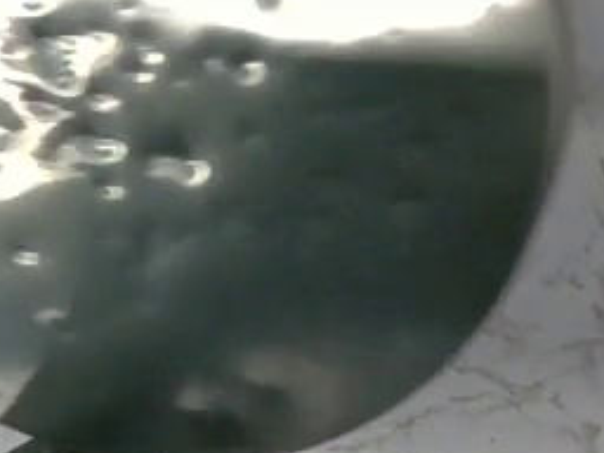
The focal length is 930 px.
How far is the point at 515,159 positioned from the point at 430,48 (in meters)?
0.01

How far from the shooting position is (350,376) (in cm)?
9.6

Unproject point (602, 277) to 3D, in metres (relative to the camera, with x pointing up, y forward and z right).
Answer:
(-0.011, 0.200, 0.067)

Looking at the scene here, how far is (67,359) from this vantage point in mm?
102

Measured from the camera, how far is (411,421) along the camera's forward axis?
225 mm

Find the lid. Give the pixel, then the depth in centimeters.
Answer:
(104, 69), 8.8 centimeters

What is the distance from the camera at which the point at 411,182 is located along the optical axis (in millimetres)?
87

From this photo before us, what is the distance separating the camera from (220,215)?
92 millimetres

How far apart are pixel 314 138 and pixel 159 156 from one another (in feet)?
0.05

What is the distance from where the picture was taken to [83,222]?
0.10 meters

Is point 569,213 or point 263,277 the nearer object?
point 263,277

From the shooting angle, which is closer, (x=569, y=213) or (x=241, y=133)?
(x=241, y=133)

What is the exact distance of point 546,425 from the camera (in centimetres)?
21.9

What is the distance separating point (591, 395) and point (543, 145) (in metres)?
0.15

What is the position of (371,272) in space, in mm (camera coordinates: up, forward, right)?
(-5, 91, 7)

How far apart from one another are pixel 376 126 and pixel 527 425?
154mm

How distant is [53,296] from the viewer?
0.10 metres
